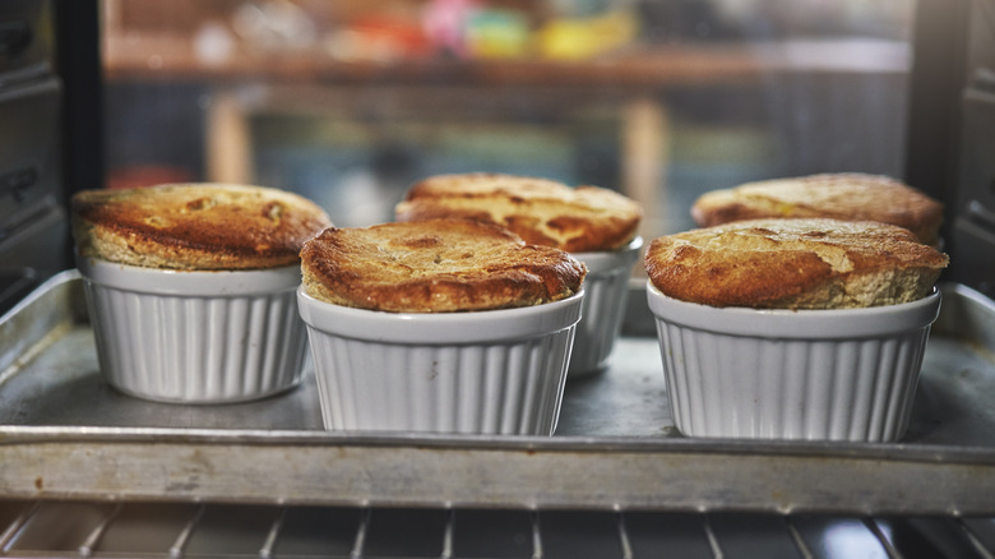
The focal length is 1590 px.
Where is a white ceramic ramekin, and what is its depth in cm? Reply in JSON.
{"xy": [792, 369], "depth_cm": 48.5}
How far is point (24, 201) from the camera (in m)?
0.60
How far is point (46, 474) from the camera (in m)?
0.46
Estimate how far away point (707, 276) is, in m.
0.49
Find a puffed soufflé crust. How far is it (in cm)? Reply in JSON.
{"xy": [794, 264], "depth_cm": 48.2}
